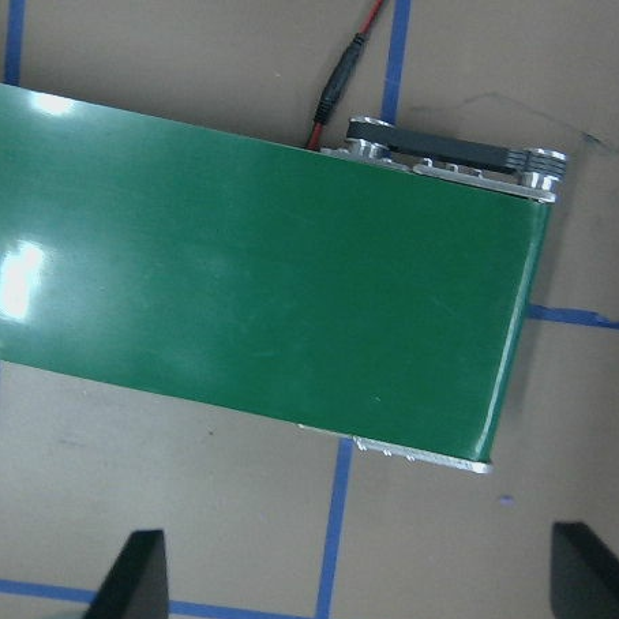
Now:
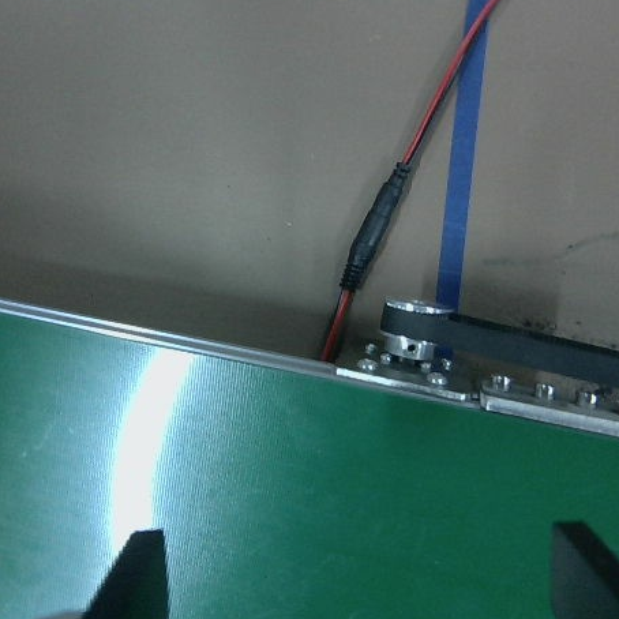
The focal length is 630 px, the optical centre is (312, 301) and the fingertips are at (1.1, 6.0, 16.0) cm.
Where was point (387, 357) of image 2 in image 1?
[352, 152]
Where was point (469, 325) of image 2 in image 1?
[406, 129]
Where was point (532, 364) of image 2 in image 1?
[444, 152]
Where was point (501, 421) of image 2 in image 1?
[425, 181]
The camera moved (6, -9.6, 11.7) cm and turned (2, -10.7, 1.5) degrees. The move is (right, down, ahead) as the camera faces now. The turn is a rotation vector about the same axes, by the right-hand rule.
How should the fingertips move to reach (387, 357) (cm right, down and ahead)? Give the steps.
Match in image 1: (352, 152)
Lens distortion: small
Corrected for the turn = (352, 152) rotated by (-2, 10.7, -1.5) degrees = (468, 169)
Shift in y = 169 - 357 = -188 px
Pixels from centre = 169 - 301 = -132 px
Depth = (focal length * move down - pixels from centre * move ahead) / shift = (630 * (-9.6) - (-132) * 11.7) / (-188) = (-6048 - (-1544.4)) / (-188) = -4503.6 / (-188) = 24.0 cm
Right of the camera = (x - centre x) * depth / focal length = (387 - 312) * 24.0 / 630 = 2.9 cm
Down from the camera = (y - centre y) * depth / focal length = (357 - 301) * 24.0 / 630 = 2.1 cm
From the fingertips = (right, down, depth) - fingertips = (2.9, 2.1, 24.0) - (1.1, 6.0, 16.0) = (1.8, -3.9, 8.0) cm
Would closing now pinch that exact spot? no
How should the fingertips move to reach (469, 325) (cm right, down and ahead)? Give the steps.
Match in image 1: (406, 129)
Lens distortion: small
Corrected for the turn = (406, 129) rotated by (-2, 10.7, -1.5) degrees = (525, 141)
Shift in y = 141 - 325 = -184 px
Pixels from centre = 141 - 301 = -160 px
Depth = (focal length * move down - pixels from centre * move ahead) / shift = (630 * (-9.6) - (-160) * 11.7) / (-184) = (-6048 - (-1872)) / (-184) = -4176 / (-184) = 22.7 cm
Right of the camera = (x - centre x) * depth / focal length = (469 - 312) * 22.7 / 630 = 5.7 cm
Down from the camera = (y - centre y) * depth / focal length = (325 - 301) * 22.7 / 630 = 0.9 cm
From the fingertips = (right, down, depth) - fingertips = (5.7, 0.9, 22.7) - (1.1, 6.0, 16.0) = (4.6, -5.1, 6.7) cm
Would closing now pinch that exact spot? no
